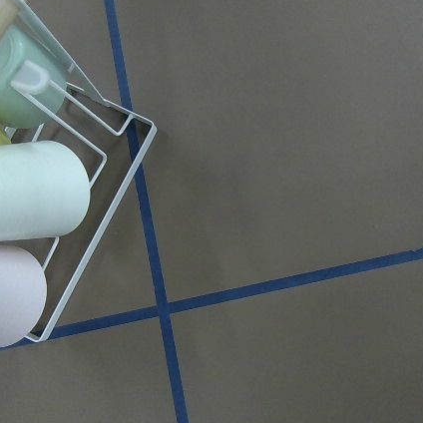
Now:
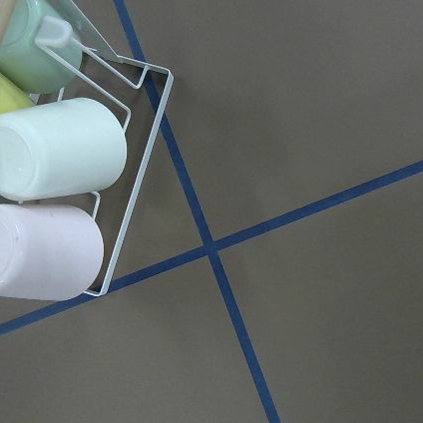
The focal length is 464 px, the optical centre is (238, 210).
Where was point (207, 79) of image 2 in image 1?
[189, 137]
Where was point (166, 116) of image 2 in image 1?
[142, 167]
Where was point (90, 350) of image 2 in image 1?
[18, 397]
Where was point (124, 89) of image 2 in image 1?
[103, 134]
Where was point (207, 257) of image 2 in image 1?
[157, 319]
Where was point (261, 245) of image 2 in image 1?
[215, 315]
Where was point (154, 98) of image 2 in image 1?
[133, 147]
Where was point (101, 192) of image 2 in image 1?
[59, 236]
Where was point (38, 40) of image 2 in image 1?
[14, 82]
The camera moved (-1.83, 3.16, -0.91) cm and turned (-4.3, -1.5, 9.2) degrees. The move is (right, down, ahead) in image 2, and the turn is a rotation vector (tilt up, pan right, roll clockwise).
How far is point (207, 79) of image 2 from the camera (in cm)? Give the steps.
Match in image 1: (189, 137)
Lens distortion: small
Without the rotation = (189, 137) rotated by (4.3, 1.5, -9.2) degrees = (187, 109)
Disparity in y = 109 - 79 = 30 px
Pixels from centre = 109 - 210 = -101 px
Depth = (focal length * move down - pixels from centre * move ahead) / disparity = (464 * 3.16 - (-101) * (-0.91)) / 30 = (1466.24 - 91.91) / 30 = 1374.33 / 30 = 45.8 cm
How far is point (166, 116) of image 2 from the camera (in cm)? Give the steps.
Match in image 1: (142, 167)
Lens distortion: small
Without the rotation = (142, 167) rotated by (4.3, 1.5, -9.2) degrees = (145, 147)
Disparity in y = 147 - 116 = 31 px
Pixels from centre = 147 - 210 = -63 px
Depth = (focal length * move down - pixels from centre * move ahead) / disparity = (464 * 3.16 - (-63) * (-0.91)) / 31 = (1466.24 - 57.33) / 31 = 1408.91 / 31 = 45.4 cm
